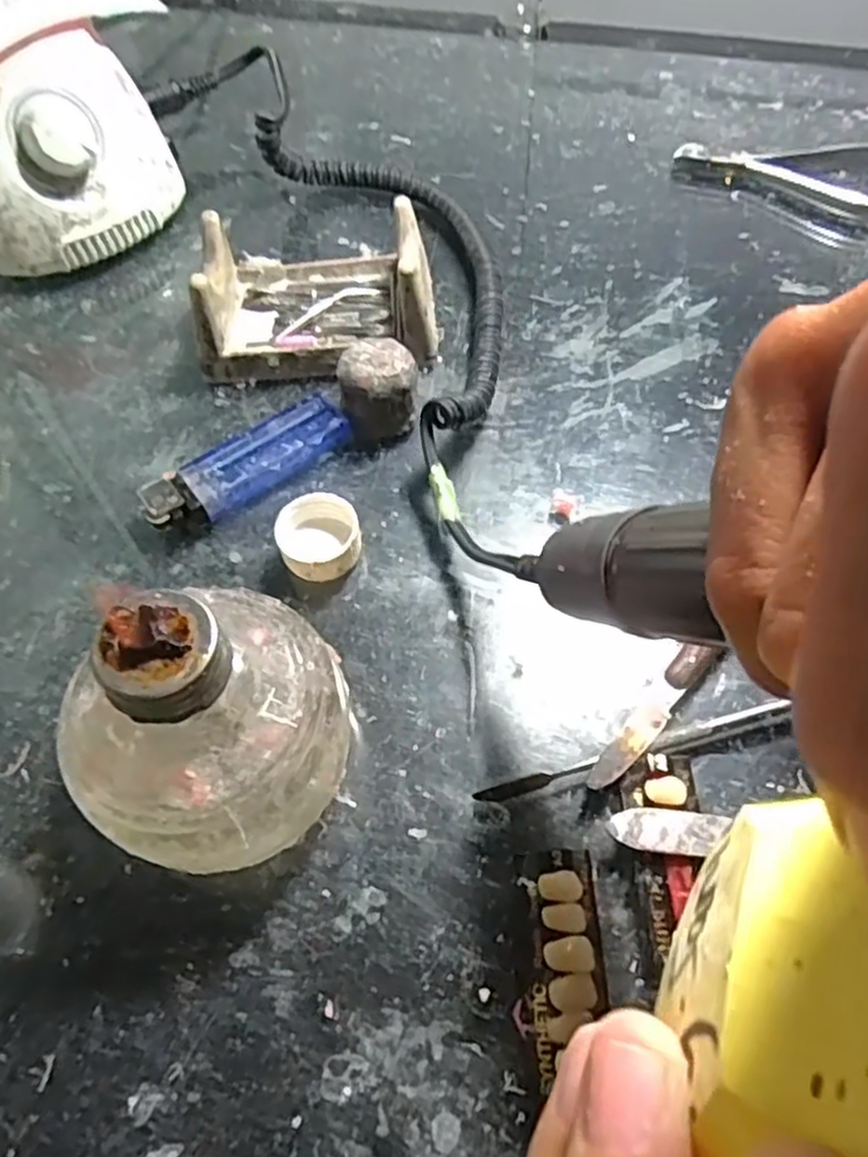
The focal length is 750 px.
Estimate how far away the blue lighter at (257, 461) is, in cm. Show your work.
Endpoints: (148, 522), (345, 415)
True size ~ 8.6 cm
Apparent size = sqrt((345 - 148)**2 + (522 - 415)**2) = 224 px
Distance = focal length * true size / apparent size = 750 * 8.6 / 224 = 28.8 cm
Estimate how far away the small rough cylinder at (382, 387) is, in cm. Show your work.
Endpoints: (374, 339), (374, 448)
True size ~ 4.3 cm
Apparent size = 448 - 339 = 109 px
Distance = focal length * true size / apparent size = 750 * 4.3 / 109 = 29.6 cm
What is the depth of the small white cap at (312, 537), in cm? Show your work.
Endpoints: (317, 492), (317, 583)
True size ~ 3.3 cm
Apparent size = 583 - 492 = 91 px
Distance = focal length * true size / apparent size = 750 * 3.3 / 91 = 27.2 cm
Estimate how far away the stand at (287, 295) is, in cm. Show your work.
Endpoints: (188, 287), (433, 288)
True size ~ 10.4 cm
Apparent size = sqrt((433 - 188)**2 + (288 - 287)**2) = 245 px
Distance = focal length * true size / apparent size = 750 * 10.4 / 245 = 31.8 cm
